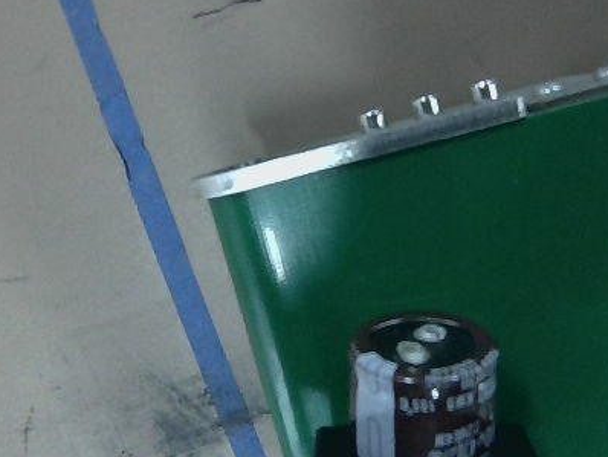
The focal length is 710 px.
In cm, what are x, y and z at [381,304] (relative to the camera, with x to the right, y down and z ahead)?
(1.9, 1.9, 17.7)

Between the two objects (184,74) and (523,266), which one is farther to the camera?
(184,74)

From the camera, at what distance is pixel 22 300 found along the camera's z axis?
0.254 meters

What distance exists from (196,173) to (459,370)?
136 millimetres

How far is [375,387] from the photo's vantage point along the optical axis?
0.453 feet

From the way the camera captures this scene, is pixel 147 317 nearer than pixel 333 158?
No

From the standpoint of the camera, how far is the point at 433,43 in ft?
0.764

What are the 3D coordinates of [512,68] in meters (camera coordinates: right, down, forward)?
(0.070, -0.054, 0.232)

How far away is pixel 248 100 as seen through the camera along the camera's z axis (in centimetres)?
23.9

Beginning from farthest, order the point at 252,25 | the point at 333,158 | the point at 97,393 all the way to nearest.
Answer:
1. the point at 97,393
2. the point at 252,25
3. the point at 333,158

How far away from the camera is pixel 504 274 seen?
174mm

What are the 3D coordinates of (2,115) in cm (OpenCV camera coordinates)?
(-10.0, -3.8, 24.5)

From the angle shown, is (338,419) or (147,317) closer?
(338,419)

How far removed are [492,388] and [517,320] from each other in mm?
40

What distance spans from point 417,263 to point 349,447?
5.0 cm

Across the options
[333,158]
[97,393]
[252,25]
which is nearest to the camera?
[333,158]

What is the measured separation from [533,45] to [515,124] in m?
0.078

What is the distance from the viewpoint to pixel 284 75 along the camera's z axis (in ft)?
0.778

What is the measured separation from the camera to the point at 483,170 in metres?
0.169

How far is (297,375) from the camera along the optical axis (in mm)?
180

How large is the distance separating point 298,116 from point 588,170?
0.339ft

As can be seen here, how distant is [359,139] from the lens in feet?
0.549

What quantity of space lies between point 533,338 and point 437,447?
0.174 feet
